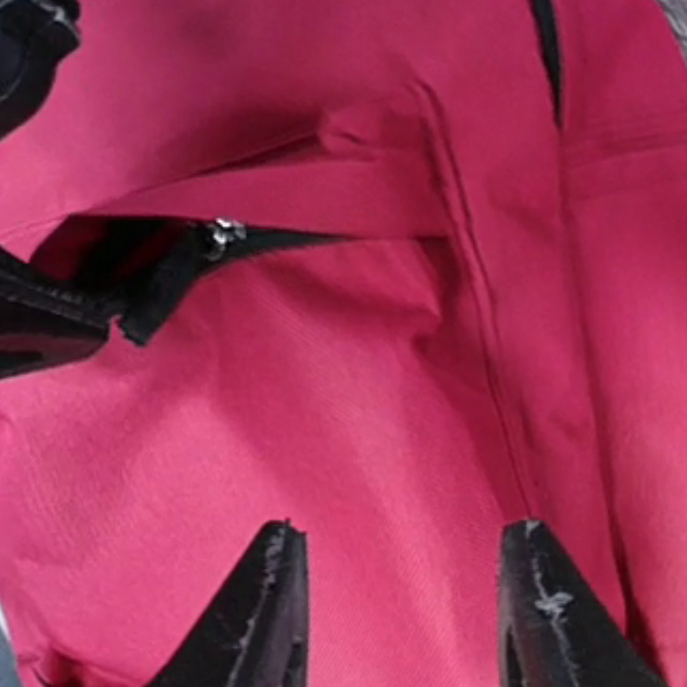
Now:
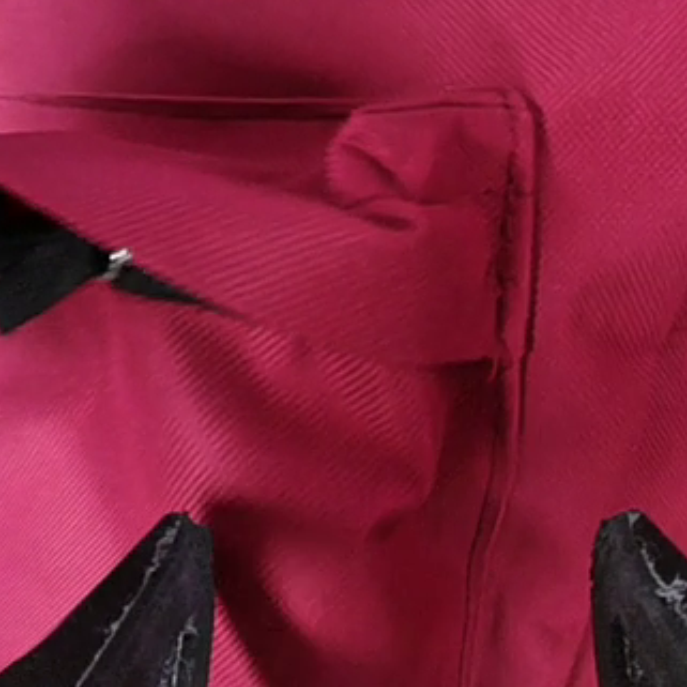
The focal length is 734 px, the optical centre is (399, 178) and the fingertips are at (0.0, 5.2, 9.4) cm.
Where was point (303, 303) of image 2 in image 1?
[334, 214]
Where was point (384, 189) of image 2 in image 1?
[357, 147]
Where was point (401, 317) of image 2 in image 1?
[389, 209]
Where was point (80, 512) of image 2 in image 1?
[226, 467]
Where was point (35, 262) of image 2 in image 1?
[159, 277]
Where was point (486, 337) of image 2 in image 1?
[442, 218]
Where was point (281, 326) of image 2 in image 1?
[325, 236]
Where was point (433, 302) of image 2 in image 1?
[404, 199]
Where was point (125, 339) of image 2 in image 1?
[231, 298]
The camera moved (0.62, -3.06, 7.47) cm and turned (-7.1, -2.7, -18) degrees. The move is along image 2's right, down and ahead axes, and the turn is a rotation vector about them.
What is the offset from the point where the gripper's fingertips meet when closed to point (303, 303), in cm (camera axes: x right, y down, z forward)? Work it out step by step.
Match in image 1: (334, 214)
Lens distortion: small
Without the rotation = (334, 214) rotated by (7.1, 2.7, 18) degrees = (374, 108)
Shift in y = 108 − 303 = -195 px
Pixels from centre = 108 − 178 = -70 px
Depth = (focal length × move down − pixels from centre × move ahead) ÷ shift = (734 × (-3.06) − (-70) × 7.47) ÷ (-195) = (-2246.04 − (-522.9)) ÷ (-195) = -1723.14 ÷ (-195) = 8.8 cm
Right of the camera = (x − centre x) × depth ÷ focal length = (303 − 399) × 8.8 ÷ 734 = -1.2 cm
Down from the camera = (y − centre y) × depth ÷ focal length = (303 − 178) × 8.8 ÷ 734 = 1.5 cm
Offset = (right, down, depth) − fingertips = (-1.2, 1.5, 8.8) − (0.0, 5.2, 9.4) = (-1.2, -3.7, -0.6) cm
Would the fingertips close on that exact spot? no
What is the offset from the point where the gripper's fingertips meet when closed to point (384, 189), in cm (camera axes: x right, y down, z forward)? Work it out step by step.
Match in image 1: (357, 147)
Lens distortion: small
Without the rotation = (357, 147) rotated by (7.1, 2.7, 18) degrees = (417, 50)
Shift in y = 50 − 189 = -139 px
Pixels from centre = 50 − 178 = -128 px
Depth = (focal length × move down − pixels from centre × move ahead) ÷ shift = (734 × (-3.06) − (-128) × 7.47) ÷ (-139) = (-2246.04 − (-956.16)) ÷ (-139) = -1289.88 ÷ (-139) = 9.3 cm
Right of the camera = (x − centre x) × depth ÷ focal length = (384 − 399) × 9.3 ÷ 734 = -0.2 cm
Down from the camera = (y − centre y) × depth ÷ focal length = (189 − 178) × 9.3 ÷ 734 = 0.1 cm
Offset = (right, down, depth) − fingertips = (-0.2, 0.1, 9.3) − (0.0, 5.2, 9.4) = (-0.2, -5.1, -0.1) cm
Would the fingertips close on that exact spot? no
